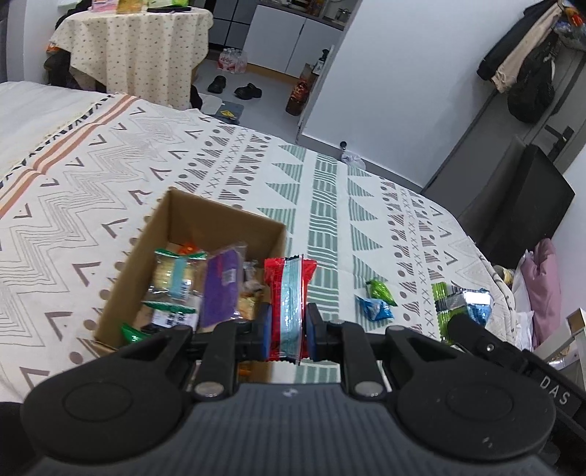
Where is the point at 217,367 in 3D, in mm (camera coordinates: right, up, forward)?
(-20, -35, 69)

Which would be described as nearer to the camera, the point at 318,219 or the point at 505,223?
the point at 318,219

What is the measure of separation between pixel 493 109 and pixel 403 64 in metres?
0.594

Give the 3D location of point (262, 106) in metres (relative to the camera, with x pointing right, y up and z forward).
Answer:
(-0.192, 0.997, 1.791)

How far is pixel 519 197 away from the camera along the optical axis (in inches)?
22.31

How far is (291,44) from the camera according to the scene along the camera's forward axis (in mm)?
2049

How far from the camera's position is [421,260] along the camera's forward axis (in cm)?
53.1

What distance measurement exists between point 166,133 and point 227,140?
147mm

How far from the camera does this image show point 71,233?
31.0cm

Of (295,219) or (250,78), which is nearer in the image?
(295,219)

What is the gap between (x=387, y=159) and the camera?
1590 millimetres

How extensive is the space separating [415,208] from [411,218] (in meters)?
0.065

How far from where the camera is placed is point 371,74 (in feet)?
3.975

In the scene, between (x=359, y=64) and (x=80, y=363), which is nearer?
(x=80, y=363)

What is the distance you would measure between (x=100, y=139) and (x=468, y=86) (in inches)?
67.34

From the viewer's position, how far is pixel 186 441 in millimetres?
41

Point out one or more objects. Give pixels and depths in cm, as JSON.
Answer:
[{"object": "open cardboard box", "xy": [154, 234], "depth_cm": 28.7}, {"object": "small blue packet", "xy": [374, 308], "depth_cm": 38.3}, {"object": "small covered table", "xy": [136, 44], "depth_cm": 54.9}, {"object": "dark chair", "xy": [520, 209], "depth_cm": 58.5}, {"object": "small green packet", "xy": [381, 290], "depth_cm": 40.4}]

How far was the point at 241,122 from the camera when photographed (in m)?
1.561
